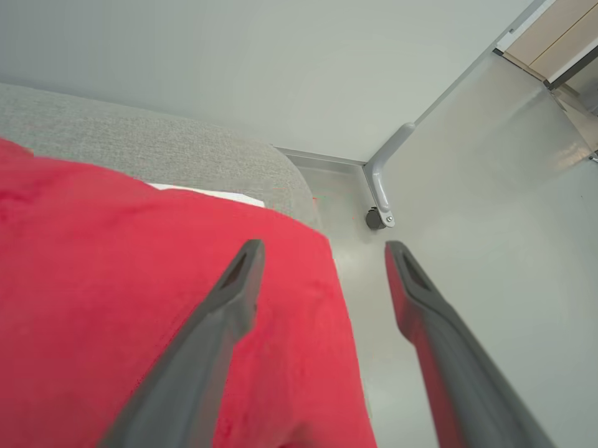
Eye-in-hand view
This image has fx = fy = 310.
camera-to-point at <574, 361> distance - 1.09 m
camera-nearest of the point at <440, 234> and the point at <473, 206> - The point at <440, 234>
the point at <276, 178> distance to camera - 0.30 m
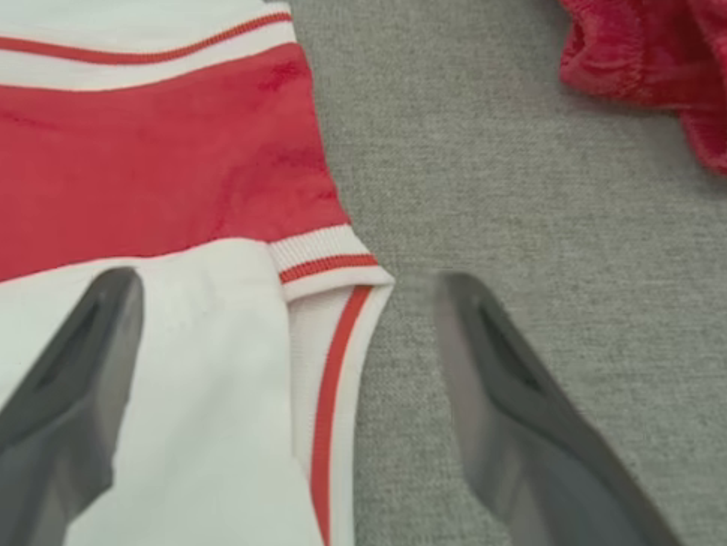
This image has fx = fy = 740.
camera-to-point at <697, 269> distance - 0.19 m
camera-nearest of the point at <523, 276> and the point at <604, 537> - The point at <604, 537>
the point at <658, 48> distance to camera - 0.20 m
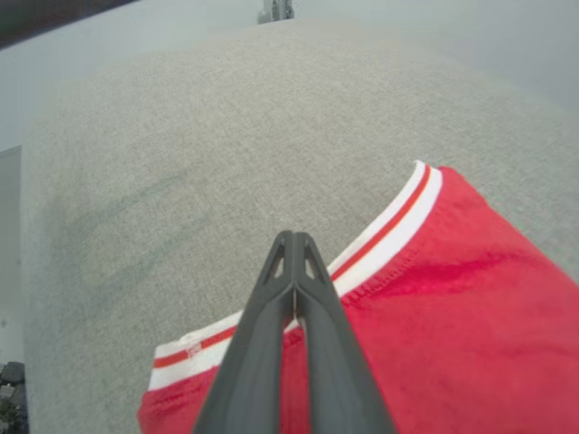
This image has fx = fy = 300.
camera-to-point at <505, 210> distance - 0.18 m
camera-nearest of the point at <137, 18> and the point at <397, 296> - The point at <397, 296>
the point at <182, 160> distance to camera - 0.23 m
